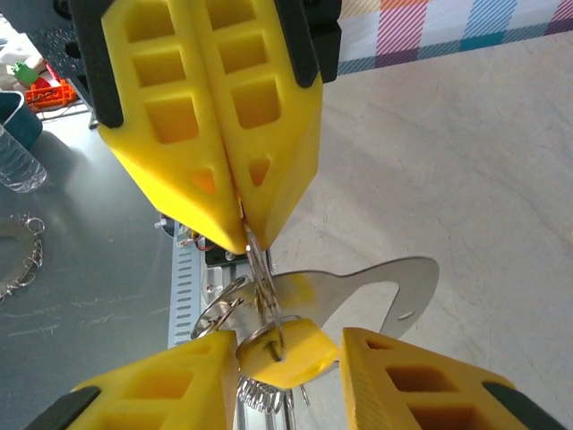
Q1. In a straight line, how far is the small yellow-headed key near <311, 351> from the fingertips? Reply in plain English.
A1. The Euclidean distance from the gripper fingertips to the small yellow-headed key near <311, 351> is 0.016 m.

